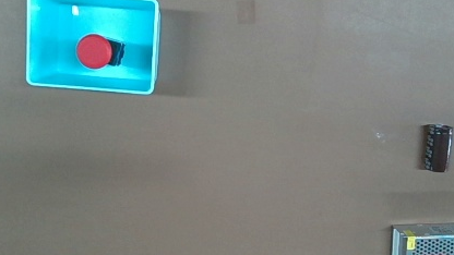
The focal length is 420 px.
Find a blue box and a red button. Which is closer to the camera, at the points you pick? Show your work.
Blue box: at (62, 16), depth: about 53.4 cm
Red button: at (94, 49), depth: about 46.8 cm
Compare the depths: 46.8 < 53.4
Closer to the camera: red button
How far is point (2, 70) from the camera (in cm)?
54.3
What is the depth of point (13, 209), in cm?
57.2
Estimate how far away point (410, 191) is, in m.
0.593
